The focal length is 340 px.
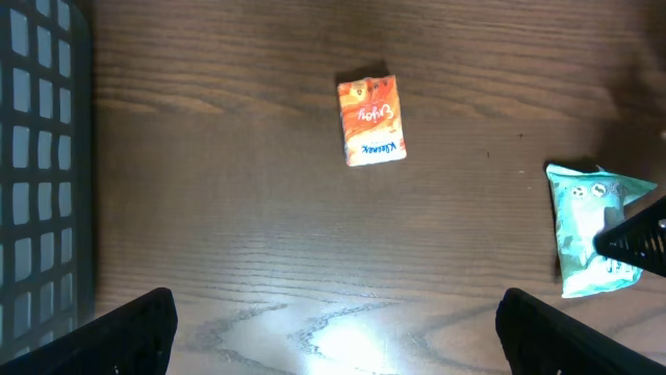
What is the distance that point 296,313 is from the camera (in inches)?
12.84

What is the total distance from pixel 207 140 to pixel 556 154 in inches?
13.43

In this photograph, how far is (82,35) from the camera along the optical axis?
0.290 metres

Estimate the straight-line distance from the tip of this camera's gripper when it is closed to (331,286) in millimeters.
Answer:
240

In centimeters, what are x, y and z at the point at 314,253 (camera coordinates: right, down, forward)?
(-2.1, 6.3, 32.6)

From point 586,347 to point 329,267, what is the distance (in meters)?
0.273

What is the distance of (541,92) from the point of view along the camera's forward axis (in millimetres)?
332

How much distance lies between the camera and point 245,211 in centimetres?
32.1

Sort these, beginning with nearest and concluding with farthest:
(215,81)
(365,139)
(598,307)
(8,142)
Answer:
(8,142), (365,139), (215,81), (598,307)

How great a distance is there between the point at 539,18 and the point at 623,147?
15.5 centimetres

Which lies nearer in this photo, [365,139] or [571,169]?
[365,139]

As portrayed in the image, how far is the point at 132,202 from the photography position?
0.316 meters

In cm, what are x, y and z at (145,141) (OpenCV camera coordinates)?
(-17.9, -4.4, 31.5)

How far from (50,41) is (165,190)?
14.0 centimetres

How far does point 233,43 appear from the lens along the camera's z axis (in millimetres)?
317

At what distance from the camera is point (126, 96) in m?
0.313

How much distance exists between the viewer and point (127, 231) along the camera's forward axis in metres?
0.317

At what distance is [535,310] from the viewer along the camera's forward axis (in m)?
0.078

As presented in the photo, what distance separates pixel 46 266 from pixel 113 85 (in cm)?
16.8

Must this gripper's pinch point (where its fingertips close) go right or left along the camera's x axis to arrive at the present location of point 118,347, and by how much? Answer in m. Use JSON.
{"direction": "left", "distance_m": 0.048}

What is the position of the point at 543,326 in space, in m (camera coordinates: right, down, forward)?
(0.046, 0.031, 0.075)

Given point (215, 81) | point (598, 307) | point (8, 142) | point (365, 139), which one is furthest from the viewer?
point (598, 307)

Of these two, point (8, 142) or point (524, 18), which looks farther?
point (524, 18)

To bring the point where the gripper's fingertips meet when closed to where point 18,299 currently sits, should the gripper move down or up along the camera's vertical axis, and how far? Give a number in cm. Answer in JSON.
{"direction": "down", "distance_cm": 3.8}

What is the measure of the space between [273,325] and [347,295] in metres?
0.077

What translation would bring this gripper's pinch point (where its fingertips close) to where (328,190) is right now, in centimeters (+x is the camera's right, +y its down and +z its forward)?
(-0.7, -3.2, 22.9)
